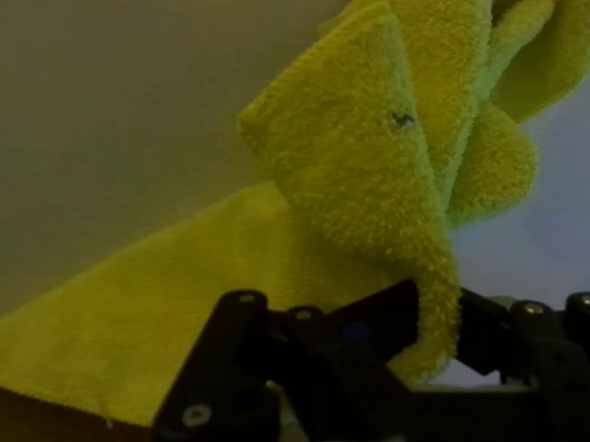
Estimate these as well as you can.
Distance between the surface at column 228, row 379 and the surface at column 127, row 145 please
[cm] 15.6
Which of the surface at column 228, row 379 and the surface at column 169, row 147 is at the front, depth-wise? surface at column 228, row 379
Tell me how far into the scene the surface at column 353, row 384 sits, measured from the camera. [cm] 8.6
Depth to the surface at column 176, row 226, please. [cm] 22.3
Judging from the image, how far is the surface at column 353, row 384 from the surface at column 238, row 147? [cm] 16.8
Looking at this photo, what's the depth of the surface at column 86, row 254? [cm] 23.1
